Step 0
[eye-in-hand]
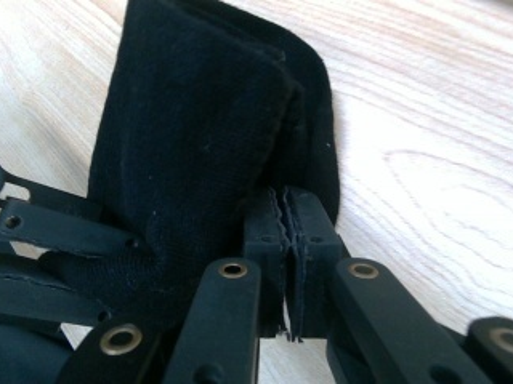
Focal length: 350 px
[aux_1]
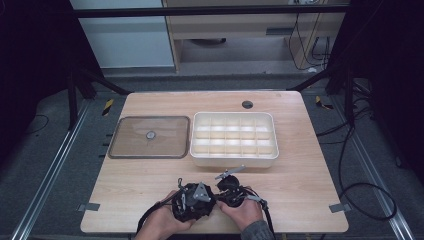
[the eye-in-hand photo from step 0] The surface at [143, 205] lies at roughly 3 inches from the camera.
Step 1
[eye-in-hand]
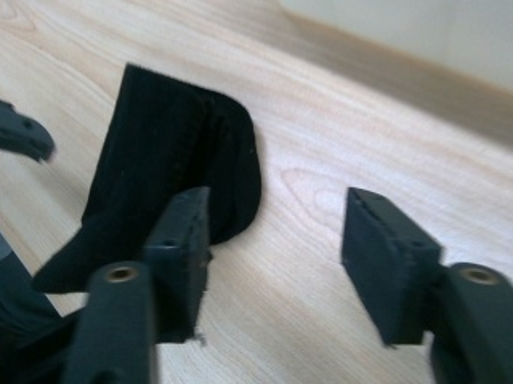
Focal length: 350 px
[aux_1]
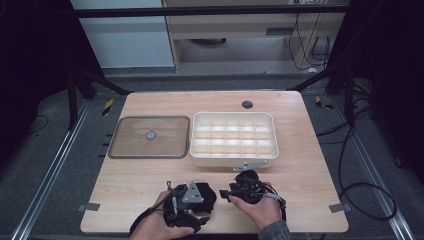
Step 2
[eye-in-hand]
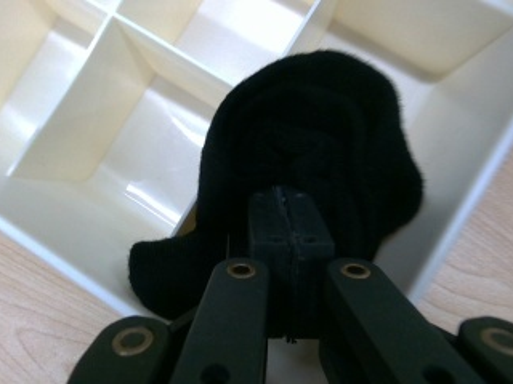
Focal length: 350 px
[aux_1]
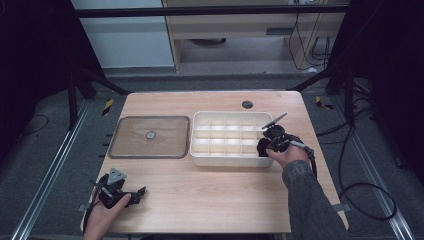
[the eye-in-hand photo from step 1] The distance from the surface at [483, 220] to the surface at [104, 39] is 10 inches.
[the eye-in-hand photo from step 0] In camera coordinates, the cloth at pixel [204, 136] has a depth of 3 inches.
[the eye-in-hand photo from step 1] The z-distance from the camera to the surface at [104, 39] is 10 inches.
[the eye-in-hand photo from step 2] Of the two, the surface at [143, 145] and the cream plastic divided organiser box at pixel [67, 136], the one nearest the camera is the cream plastic divided organiser box at pixel [67, 136].
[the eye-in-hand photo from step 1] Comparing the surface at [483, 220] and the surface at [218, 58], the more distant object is the surface at [218, 58].
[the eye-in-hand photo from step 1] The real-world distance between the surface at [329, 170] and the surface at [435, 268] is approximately 4 inches.
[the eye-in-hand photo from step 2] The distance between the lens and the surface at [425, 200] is 4 inches.
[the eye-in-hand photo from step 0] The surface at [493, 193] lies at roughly 4 inches from the camera.
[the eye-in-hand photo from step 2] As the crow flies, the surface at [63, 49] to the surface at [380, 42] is 6 inches.
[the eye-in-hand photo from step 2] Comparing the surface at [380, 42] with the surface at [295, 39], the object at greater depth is the surface at [380, 42].
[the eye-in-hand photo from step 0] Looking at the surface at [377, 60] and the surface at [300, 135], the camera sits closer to the surface at [300, 135].
